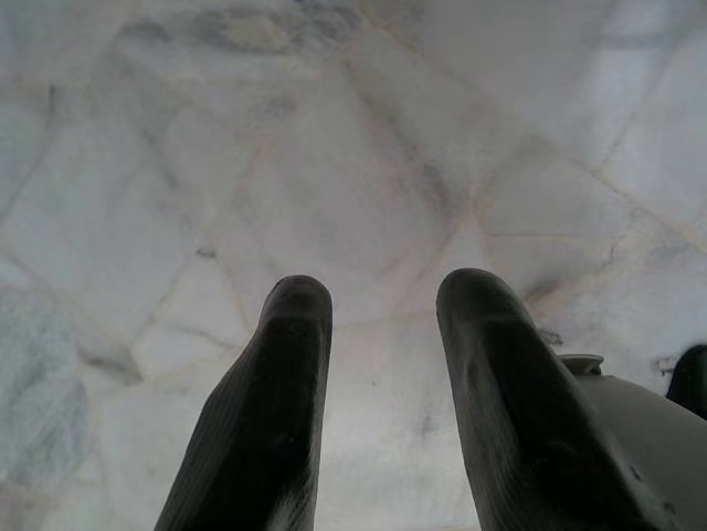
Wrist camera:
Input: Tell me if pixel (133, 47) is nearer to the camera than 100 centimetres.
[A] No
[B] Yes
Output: B
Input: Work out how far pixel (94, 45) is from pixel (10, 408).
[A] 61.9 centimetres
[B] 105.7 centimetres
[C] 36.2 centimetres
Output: A
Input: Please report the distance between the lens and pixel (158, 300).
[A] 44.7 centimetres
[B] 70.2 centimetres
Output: B
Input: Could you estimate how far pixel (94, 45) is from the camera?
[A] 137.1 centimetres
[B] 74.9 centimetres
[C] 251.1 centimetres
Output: B
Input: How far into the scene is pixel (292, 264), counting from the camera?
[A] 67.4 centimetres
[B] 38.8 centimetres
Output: A
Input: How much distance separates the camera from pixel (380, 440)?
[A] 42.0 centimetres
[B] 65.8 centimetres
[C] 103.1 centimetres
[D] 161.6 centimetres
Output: B
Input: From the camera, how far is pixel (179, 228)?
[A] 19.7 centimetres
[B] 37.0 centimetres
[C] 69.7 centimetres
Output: C
